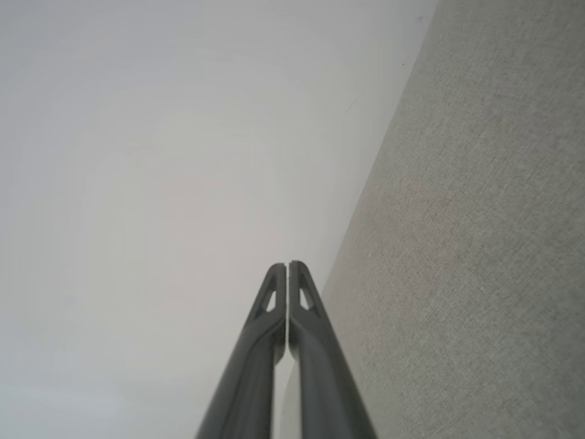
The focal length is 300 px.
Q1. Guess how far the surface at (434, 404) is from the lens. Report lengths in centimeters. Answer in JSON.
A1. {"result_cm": 20.3}

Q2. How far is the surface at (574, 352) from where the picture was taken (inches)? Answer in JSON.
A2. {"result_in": 5.2}

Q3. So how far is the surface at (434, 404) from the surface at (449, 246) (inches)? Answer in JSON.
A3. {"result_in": 4.2}

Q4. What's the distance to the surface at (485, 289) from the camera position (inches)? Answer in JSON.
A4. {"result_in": 7.1}

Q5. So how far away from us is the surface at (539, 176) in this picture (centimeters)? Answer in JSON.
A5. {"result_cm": 16.0}

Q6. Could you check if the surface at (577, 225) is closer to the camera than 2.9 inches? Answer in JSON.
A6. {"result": false}

